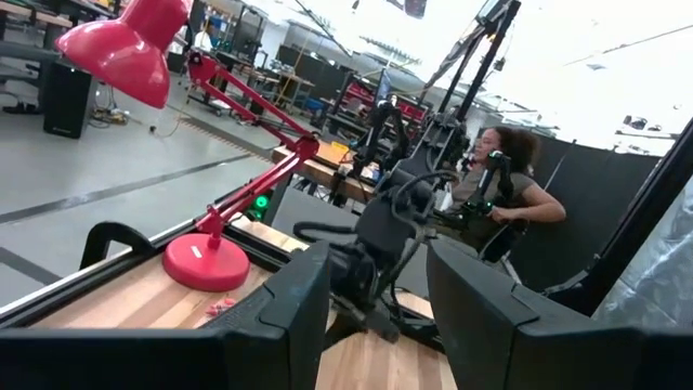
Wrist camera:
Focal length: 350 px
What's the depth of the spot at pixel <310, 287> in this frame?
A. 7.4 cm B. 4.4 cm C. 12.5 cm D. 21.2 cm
A

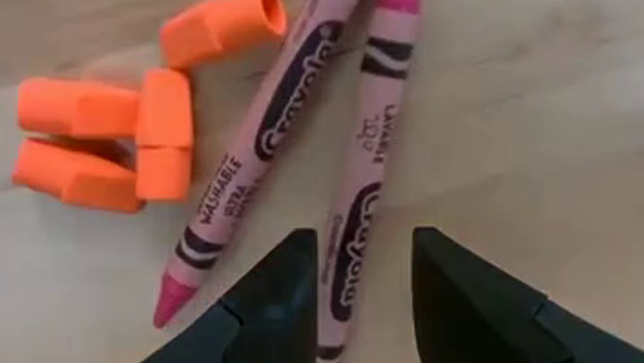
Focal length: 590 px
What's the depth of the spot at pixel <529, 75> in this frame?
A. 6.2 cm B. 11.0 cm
B

